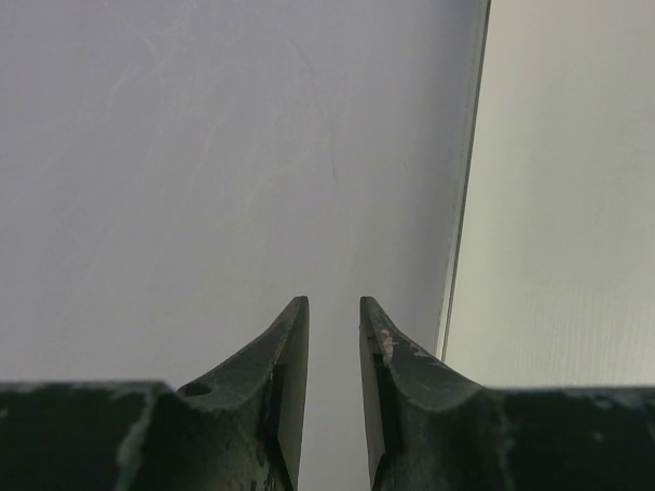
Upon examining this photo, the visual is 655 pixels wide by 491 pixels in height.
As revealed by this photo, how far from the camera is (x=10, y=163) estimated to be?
294mm

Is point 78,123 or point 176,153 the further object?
point 176,153

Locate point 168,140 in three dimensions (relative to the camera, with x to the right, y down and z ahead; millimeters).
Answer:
(-130, -86, 350)

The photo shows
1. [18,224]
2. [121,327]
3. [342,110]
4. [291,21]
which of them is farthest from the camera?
[342,110]

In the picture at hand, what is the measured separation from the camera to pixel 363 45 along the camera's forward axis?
1.467ft

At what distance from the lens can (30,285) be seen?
30.6cm

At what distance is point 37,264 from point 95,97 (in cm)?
13.1

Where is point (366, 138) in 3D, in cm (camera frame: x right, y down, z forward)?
(4.3, -11.6, 46.0)

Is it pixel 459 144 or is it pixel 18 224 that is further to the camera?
pixel 459 144

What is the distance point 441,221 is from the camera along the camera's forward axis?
0.530 meters

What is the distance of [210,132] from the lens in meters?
0.368

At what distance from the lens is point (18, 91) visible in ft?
0.964

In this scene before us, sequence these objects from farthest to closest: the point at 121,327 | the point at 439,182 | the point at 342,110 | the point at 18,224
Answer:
the point at 439,182
the point at 342,110
the point at 121,327
the point at 18,224

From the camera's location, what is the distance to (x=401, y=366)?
8.4 cm

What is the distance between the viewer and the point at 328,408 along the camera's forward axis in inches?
18.22

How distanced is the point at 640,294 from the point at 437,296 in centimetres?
24.1

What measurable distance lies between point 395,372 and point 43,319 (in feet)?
1.056

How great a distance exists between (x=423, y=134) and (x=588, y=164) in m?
0.192

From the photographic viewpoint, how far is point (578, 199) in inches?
14.44

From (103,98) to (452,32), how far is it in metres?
0.408

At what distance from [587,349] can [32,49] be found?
0.482 m

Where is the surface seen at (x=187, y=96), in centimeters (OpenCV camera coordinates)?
(-11.7, -12.4, 35.4)

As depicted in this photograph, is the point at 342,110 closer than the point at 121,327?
No
